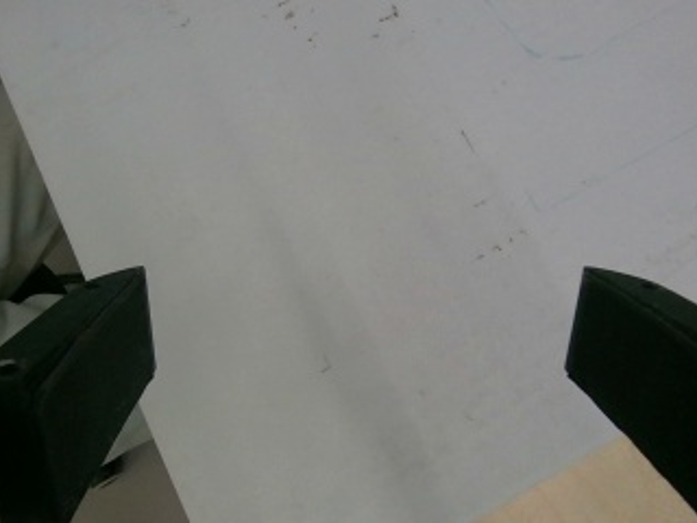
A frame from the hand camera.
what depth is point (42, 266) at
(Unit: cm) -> From where the picture was taken, point (42, 266) is about 48.3 cm away.
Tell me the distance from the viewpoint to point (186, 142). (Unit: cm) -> From the viewpoint of this photo, point (186, 142) is 28.2 cm away.
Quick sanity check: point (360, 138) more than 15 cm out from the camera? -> Yes.
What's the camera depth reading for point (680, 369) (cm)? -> Seen from the camera, point (680, 369) lies at a depth of 7.3 cm.
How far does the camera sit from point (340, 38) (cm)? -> The distance between the camera and point (340, 38) comes out to 30.0 cm.
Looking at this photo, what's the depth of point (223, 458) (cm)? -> Point (223, 458) has a depth from the camera of 24.4 cm.
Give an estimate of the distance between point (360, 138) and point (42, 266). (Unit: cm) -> The real-world distance between point (360, 138) and point (42, 266) is approximately 39.7 cm.
